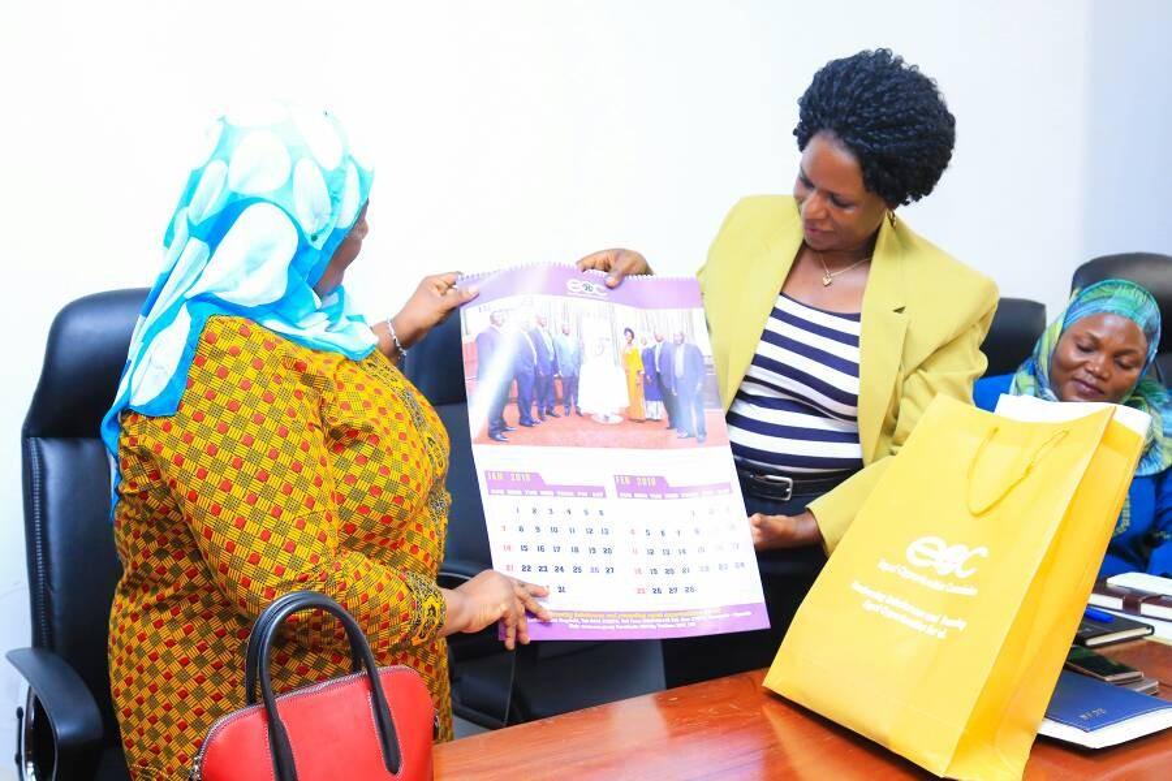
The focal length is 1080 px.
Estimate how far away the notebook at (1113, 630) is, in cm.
151.0
